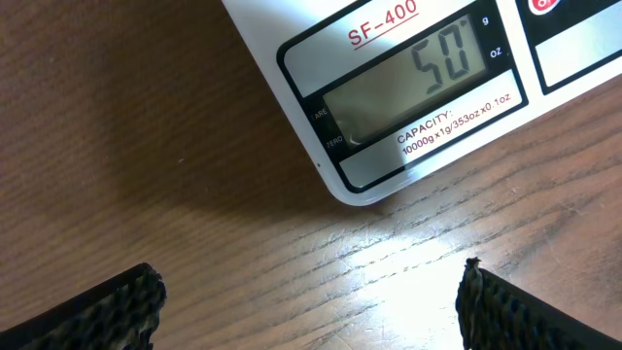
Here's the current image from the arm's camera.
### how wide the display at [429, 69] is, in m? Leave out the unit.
0.019

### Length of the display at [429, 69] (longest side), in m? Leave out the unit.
0.051

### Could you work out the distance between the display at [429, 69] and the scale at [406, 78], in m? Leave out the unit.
0.008

